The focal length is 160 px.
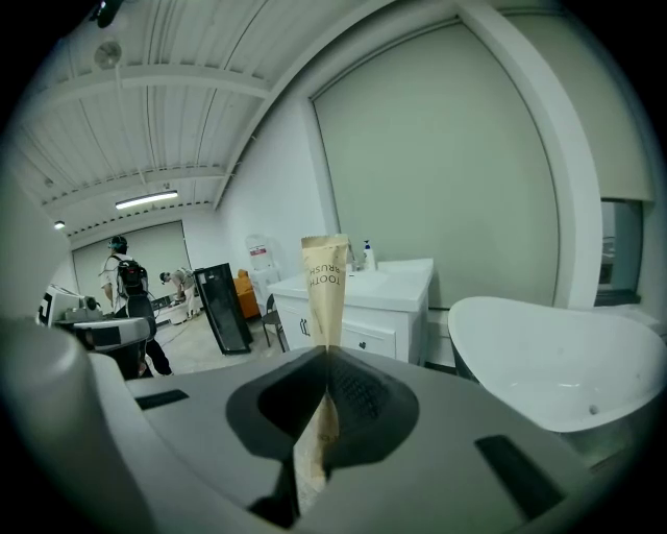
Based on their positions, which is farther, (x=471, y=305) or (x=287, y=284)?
(x=287, y=284)

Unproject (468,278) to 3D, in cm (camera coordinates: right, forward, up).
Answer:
(86.0, 80.9, -7.9)

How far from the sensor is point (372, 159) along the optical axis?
1.020 metres

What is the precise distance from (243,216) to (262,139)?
1279 millimetres

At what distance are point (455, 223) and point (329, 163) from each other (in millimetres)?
1125

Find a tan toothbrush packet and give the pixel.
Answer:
(325, 285)

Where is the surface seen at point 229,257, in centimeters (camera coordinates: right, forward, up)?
(-261.4, 359.8, 24.0)

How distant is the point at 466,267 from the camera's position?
807 millimetres

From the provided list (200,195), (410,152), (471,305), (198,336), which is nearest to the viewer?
(471,305)

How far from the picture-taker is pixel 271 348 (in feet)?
5.106

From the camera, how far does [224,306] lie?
1.434 m

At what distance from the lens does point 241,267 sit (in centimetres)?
307.0

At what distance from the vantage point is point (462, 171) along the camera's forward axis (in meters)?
0.686

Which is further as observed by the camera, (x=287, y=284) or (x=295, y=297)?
(x=287, y=284)

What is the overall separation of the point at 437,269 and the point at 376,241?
48.2 centimetres

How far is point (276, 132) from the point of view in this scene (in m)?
1.391

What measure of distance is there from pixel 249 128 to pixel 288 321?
2.273 m

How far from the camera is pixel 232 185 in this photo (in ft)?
8.247
